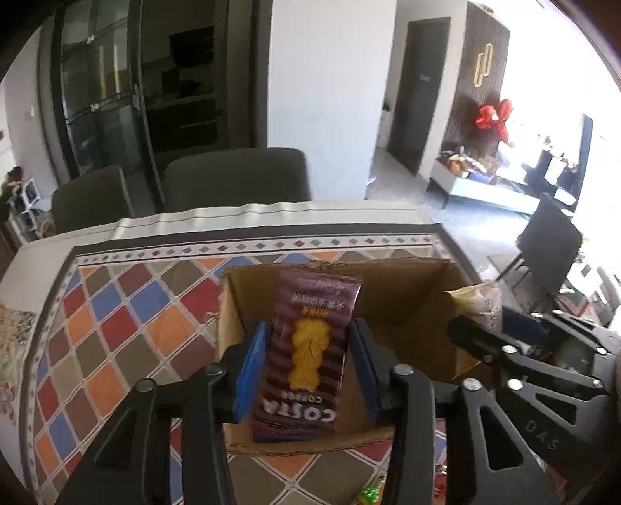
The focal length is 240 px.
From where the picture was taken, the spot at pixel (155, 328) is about 30.2 centimeters away.
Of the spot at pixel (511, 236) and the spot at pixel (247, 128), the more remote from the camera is the spot at pixel (511, 236).
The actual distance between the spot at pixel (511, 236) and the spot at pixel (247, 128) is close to 274.5 centimeters.
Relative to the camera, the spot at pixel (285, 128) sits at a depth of 107.2 centimeters.
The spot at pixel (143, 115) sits 90.8 centimeters from the camera.
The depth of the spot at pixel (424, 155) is 225.3 centimeters.
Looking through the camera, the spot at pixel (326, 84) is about 92.5 centimeters away.
